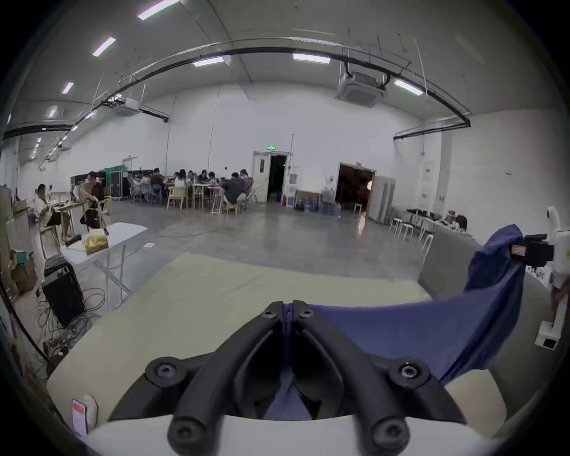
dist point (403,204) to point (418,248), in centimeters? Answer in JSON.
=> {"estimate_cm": 386.4}
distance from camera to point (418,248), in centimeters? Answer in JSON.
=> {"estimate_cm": 360.1}
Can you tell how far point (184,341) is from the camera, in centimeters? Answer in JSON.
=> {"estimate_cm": 50.8}
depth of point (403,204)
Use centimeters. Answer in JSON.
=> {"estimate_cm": 655.4}
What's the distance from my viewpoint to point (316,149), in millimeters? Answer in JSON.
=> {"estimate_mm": 6161}
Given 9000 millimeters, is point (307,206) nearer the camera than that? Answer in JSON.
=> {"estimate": true}
